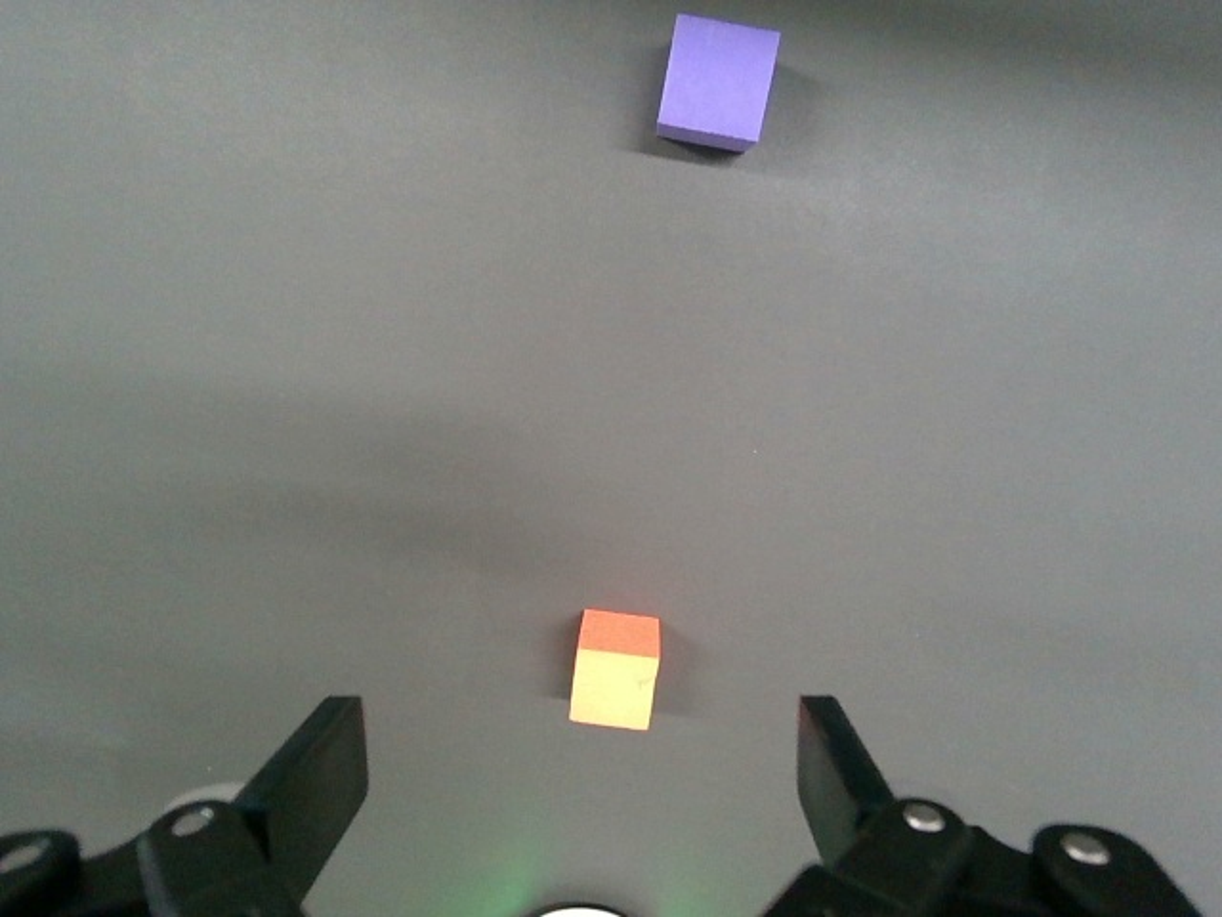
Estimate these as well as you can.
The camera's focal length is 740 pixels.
Input: Give your best guess for how wide the orange block @ (615, 669) is. I need it in cm. Just the number.
Output: 6.3
Input: Of the two, the purple block @ (720, 81) and the orange block @ (615, 669), which is closest to the camera?
Output: purple block
